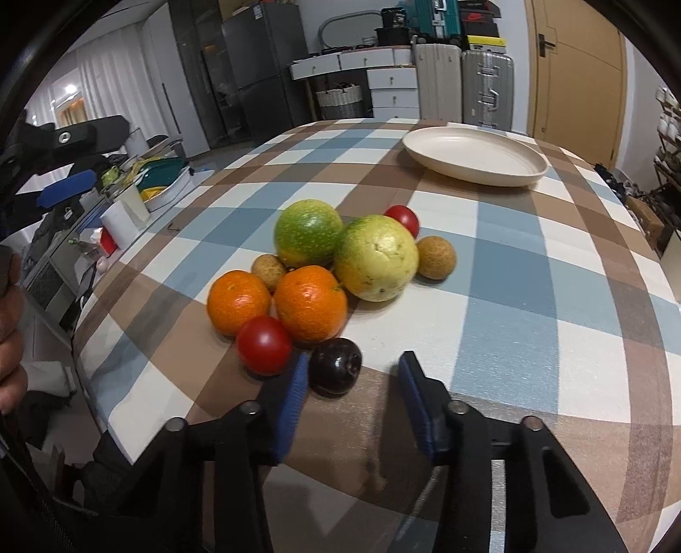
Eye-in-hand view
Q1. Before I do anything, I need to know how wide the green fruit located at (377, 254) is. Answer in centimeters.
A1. Around 4.3 cm, I'd say.

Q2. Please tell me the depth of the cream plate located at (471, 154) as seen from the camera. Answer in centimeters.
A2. The camera is 29.7 cm from the cream plate located at (471, 154).

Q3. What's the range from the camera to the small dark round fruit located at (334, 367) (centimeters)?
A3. The camera is 11.4 cm from the small dark round fruit located at (334, 367).

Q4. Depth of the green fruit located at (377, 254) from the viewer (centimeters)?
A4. Approximately 12.6 cm.

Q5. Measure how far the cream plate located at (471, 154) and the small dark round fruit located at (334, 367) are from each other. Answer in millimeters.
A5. I'd say 339 mm.

